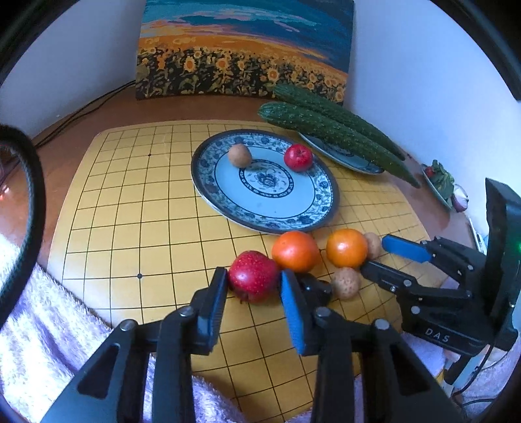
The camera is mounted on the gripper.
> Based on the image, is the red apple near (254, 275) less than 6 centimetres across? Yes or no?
yes
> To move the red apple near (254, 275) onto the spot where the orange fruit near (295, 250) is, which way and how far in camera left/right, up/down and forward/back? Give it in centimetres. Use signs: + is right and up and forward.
[2.6, 1.2, 1.5]
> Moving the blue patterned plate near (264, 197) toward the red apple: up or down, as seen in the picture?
down
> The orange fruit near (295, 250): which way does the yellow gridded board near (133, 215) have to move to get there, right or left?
right
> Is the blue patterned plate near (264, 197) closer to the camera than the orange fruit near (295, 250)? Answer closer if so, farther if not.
farther
